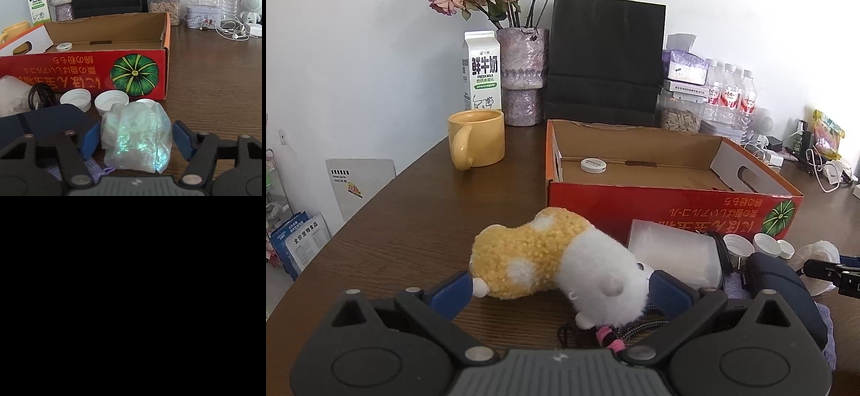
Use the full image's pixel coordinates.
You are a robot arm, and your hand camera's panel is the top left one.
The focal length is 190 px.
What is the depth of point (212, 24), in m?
0.504
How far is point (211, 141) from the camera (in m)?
0.083
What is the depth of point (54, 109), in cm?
18.2
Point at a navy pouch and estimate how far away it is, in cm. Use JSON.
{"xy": [17, 130], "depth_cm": 14.0}
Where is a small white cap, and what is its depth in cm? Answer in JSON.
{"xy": [64, 47], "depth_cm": 43.2}
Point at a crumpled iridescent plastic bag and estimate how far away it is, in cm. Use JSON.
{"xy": [137, 135], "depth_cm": 12.2}
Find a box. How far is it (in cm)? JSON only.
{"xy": [76, 69], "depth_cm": 23.4}
